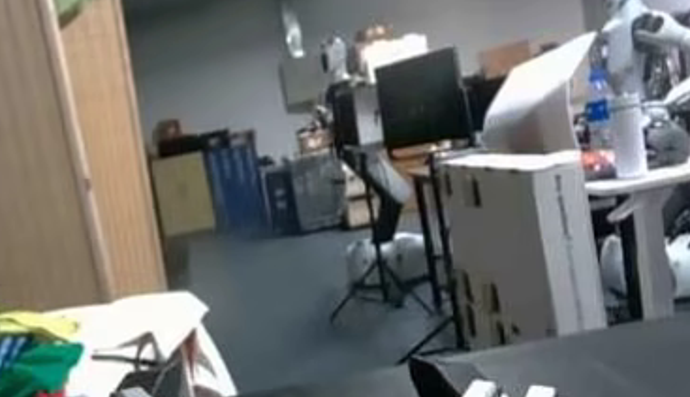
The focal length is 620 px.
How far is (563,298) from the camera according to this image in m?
1.39

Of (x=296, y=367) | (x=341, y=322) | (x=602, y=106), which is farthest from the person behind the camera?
(x=341, y=322)

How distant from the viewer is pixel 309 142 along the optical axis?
22.194 feet

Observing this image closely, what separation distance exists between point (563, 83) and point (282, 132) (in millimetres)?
5168

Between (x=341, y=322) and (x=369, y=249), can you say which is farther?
(x=369, y=249)

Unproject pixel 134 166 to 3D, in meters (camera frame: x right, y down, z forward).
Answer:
(-0.861, -0.130, 2.445)

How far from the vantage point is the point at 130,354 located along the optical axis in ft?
2.76

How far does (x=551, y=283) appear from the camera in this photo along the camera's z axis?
1.38m

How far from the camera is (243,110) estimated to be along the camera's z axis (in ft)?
24.04

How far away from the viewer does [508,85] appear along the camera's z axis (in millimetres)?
3095

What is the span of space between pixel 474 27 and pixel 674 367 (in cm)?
695.7

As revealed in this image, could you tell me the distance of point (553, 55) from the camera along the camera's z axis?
9.104ft

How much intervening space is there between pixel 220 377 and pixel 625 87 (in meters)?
2.35

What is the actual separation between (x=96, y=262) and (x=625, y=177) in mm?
1607

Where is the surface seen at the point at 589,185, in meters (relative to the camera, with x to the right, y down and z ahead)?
(0.554, -0.028, 1.489)

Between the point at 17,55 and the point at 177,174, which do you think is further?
the point at 177,174

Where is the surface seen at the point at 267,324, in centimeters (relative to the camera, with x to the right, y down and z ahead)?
(-44.7, 72.0, 348.3)

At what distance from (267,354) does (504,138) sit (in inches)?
59.33

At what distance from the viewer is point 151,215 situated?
2526 mm

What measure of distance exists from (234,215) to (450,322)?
5121mm

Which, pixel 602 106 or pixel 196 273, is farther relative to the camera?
pixel 196 273

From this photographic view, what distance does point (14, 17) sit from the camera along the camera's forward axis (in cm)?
190.5

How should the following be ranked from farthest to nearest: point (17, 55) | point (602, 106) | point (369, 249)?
point (369, 249), point (17, 55), point (602, 106)
